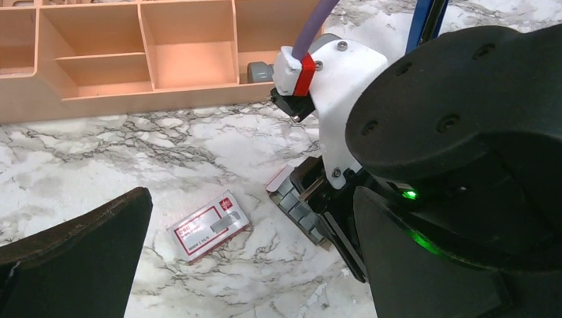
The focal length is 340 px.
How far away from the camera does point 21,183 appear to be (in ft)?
1.025

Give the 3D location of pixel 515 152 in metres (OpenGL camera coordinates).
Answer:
(0.055, 0.002, -0.081)

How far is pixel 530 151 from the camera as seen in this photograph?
0.078 metres

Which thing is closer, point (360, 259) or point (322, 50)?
point (322, 50)

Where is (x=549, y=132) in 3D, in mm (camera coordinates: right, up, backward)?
(56, 5, -73)

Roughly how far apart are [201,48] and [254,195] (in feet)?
0.524

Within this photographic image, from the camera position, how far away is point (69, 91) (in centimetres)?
31.2

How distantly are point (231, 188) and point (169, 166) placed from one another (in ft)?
0.214

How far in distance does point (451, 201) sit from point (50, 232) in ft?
0.375

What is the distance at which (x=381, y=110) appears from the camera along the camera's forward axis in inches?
4.57

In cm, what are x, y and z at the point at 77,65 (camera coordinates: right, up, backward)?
(-18.5, 8.5, -29.9)

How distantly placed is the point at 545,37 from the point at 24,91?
1.111 feet

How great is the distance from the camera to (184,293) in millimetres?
311

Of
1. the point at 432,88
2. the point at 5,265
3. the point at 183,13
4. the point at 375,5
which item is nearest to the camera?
the point at 5,265

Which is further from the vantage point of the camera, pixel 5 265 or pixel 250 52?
pixel 250 52

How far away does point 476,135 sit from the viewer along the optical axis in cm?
8.4

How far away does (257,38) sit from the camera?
358mm

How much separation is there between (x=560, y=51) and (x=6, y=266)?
129 millimetres

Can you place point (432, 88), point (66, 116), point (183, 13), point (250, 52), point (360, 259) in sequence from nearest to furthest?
point (432, 88) → point (360, 259) → point (183, 13) → point (66, 116) → point (250, 52)

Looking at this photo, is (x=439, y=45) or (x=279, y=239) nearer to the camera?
(x=439, y=45)

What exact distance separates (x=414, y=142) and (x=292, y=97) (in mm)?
89

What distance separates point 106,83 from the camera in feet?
1.100

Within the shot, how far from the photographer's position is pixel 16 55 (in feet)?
1.035
